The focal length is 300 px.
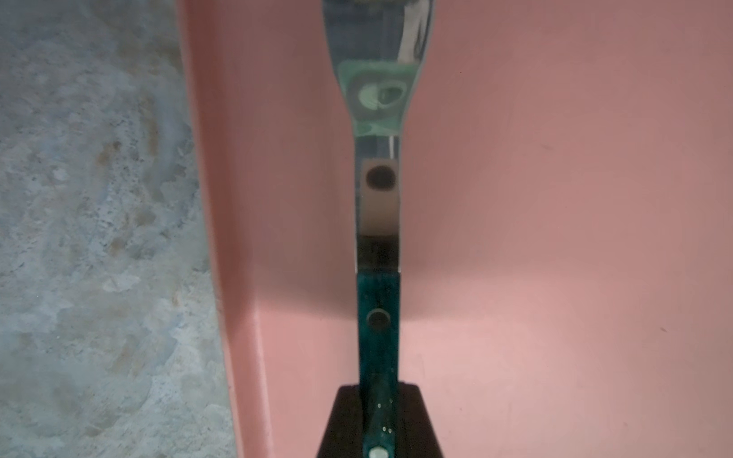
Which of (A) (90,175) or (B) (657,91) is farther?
(A) (90,175)

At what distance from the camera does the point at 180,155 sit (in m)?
0.11

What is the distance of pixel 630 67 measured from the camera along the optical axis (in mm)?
90

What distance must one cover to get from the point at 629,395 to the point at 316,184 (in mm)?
145

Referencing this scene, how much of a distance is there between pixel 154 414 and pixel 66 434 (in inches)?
1.94

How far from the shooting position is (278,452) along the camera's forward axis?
0.14 metres

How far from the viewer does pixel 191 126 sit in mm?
111

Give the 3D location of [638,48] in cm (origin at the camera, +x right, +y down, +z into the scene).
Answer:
(8.3, -5.2, 8.8)

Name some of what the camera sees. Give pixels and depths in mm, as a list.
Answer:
- fork (377, 319): 77 mm

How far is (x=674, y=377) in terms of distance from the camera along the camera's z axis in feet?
0.37

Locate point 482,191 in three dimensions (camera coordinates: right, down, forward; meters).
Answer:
(0.041, -0.012, 0.103)

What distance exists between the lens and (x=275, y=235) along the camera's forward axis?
116 millimetres

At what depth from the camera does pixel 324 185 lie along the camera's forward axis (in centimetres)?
10.9

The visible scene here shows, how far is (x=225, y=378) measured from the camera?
136 millimetres

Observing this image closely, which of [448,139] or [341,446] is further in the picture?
[448,139]

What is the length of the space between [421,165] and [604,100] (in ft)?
0.20

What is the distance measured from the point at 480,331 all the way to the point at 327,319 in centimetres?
6.1

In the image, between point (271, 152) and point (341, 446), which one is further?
point (271, 152)
